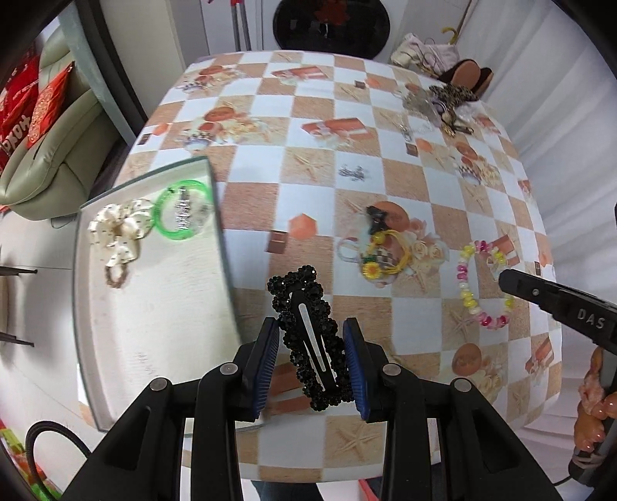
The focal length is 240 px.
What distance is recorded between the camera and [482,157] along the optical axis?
0.33m

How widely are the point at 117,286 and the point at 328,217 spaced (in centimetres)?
26.6

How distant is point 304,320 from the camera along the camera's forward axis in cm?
12.0

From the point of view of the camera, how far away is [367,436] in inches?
7.79

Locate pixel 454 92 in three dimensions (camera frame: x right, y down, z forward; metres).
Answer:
(0.309, -0.369, 0.343)

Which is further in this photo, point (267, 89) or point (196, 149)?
point (267, 89)

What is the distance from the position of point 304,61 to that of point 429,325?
0.52 m

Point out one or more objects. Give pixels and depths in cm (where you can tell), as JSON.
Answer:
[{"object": "cream bow scrunchie", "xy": [118, 231], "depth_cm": 21.1}, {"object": "sunflower charm", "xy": [371, 269], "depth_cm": 25.0}, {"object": "black beaded hair clip", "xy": [309, 335], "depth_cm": 11.6}, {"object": "pale tray", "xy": [154, 339], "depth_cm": 20.4}, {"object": "green ring bracelet", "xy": [183, 212]}, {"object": "checkered tablecloth", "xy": [270, 162], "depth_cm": 28.3}]

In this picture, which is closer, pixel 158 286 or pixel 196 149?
pixel 158 286

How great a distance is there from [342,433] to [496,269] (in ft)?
0.98

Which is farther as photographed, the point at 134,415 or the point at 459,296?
the point at 459,296

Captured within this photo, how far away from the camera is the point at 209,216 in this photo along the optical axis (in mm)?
248

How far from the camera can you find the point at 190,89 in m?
0.32

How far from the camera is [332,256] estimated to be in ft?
0.83

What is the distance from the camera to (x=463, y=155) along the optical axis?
0.33m

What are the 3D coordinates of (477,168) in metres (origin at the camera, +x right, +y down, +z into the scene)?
(0.294, -0.168, 0.322)

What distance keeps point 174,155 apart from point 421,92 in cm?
48.8

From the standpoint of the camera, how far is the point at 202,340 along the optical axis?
212 millimetres
